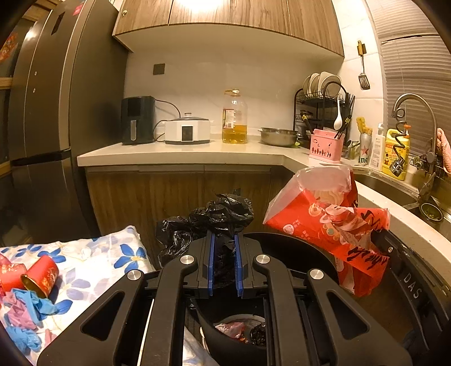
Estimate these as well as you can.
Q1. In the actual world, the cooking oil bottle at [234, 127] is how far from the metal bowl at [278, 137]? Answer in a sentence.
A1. Taking depth into account, the cooking oil bottle at [234, 127] and the metal bowl at [278, 137] are 0.282 m apart.

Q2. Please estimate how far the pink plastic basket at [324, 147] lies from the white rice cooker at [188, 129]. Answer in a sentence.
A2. Going straight from the pink plastic basket at [324, 147] to the white rice cooker at [188, 129] covers 0.675 m.

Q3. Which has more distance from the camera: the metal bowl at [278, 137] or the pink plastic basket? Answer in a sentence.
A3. Of the pink plastic basket and the metal bowl at [278, 137], the more remote from the camera is the metal bowl.

